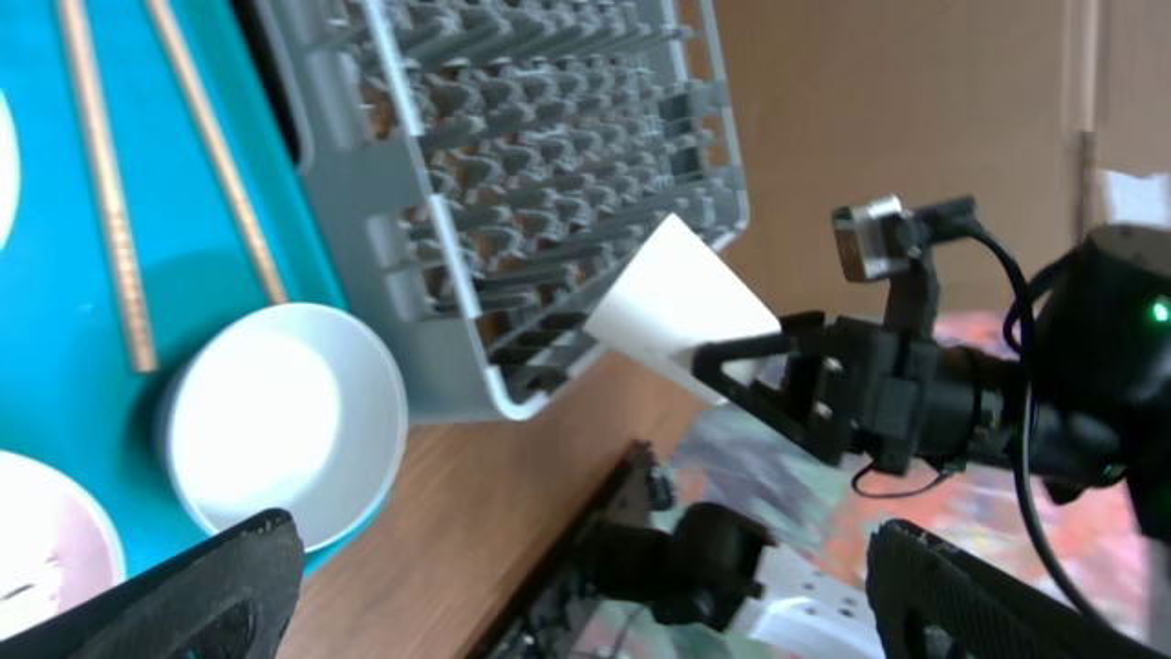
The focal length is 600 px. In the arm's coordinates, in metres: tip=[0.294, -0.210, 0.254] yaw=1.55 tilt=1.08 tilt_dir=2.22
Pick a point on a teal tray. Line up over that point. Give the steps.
Teal tray: at (75, 399)
Going straight down, the gripper lands at: (50, 453)
Offset right in the picture ≈ 0.007 m
Offset up in the picture ≈ 0.022 m
Picture right, in the arm's axes = (cos(yaw), sin(yaw)) = (cos(1.55), sin(1.55)) = (0.021, 1.000)
Picture up, in the arm's axes = (-sin(yaw), cos(yaw)) = (-1.000, 0.021)
Move = offset right × picture right + offset up × picture up = 0.007 × (0.021, 1.000) + 0.022 × (-1.000, 0.021) = (-0.022, 0.007) m
Target = tip + move = (0.294, -0.210) + (-0.022, 0.007) = (0.272, -0.203) m
Length of the move = √((-0.022)² + 0.007²) = 0.023 m
Lined up to begin with (within 0.02 m)? 0.023 ≥ 0.02, so no
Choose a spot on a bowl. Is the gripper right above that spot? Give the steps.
Bowl: at (282, 412)
Going straight down, the gripper lands at: (50, 453)
Offset right in the picture ≈ 0.096 m
Offset up in the picture ≈ 0.017 m
Picture right, in the arm's axes = (cos(yaw), sin(yaw)) = (cos(1.55), sin(1.55)) = (0.021, 1.000)
Picture up, in the arm's axes = (-sin(yaw), cos(yaw)) = (-1.000, 0.021)
Move = offset right × picture right + offset up × picture up = 0.096 × (0.021, 1.000) + 0.017 × (-1.000, 0.021) = (-0.015, 0.096) m
Target = tip + move = (0.294, -0.210) + (-0.015, 0.096) = (0.279, -0.114) m
Length of the move = √((-0.015)² + 0.096²) = 0.097 m
Lined up (within 0.02 m)? 0.097 ≥ 0.02, so no
